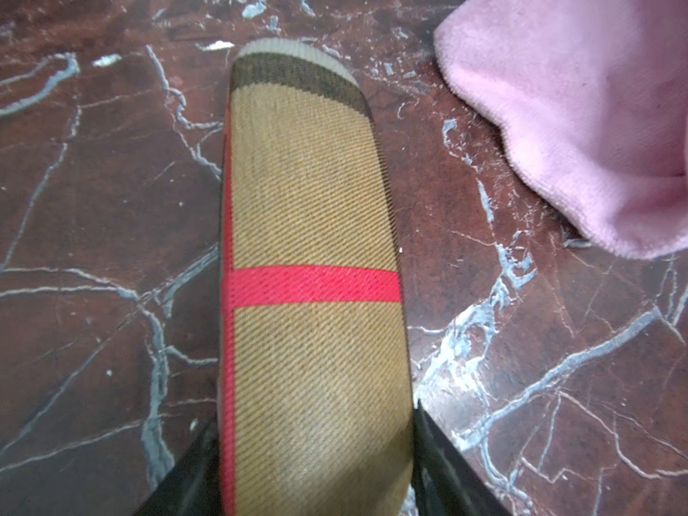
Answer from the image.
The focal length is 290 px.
[INFO] Wrist image vertical direction from the gripper axis for the eyeglass case at <310, 214>: up
[INFO] forward distance from the fingertips along the tool axis to the eyeglass case at <310, 214>: 0.8 centimetres
